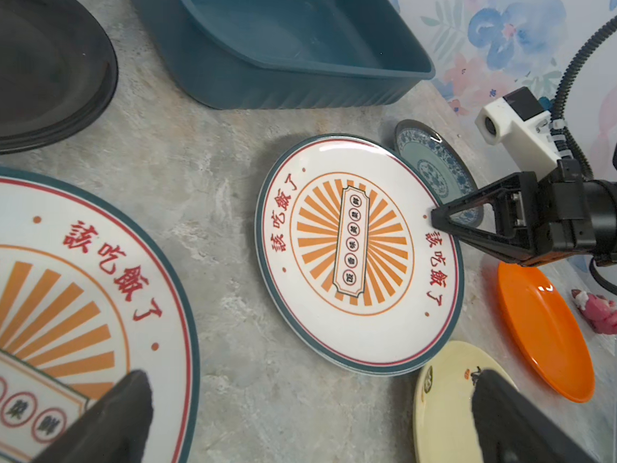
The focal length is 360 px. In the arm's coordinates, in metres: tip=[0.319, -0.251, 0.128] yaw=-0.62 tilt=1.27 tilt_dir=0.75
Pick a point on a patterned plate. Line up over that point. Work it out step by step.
Patterned plate: at (436, 163)
Spot straight below the gripper: (194, 443)
Error right in the image ≈ 0.258 m
Error up in the image ≈ 0.308 m
Image right, in the arm's axes = (cos(yaw), sin(yaw)) = (cos(-0.62), sin(-0.62)) = (0.814, -0.581)
Image up, in the arm's axes = (-sin(yaw), cos(yaw)) = (0.581, 0.814)
Move = error right × image right + error up × image up = 0.258 × (0.814, -0.581) + 0.308 × (0.581, 0.814) = (0.389, 0.101) m
New position = tip + move = (0.319, -0.251) + (0.389, 0.101) = (0.708, -0.150) m
Length of the move = √(0.389² + 0.101²) = 0.402 m
Lined up to begin with (within 0.02 m)? 0.402 ≥ 0.02, so no
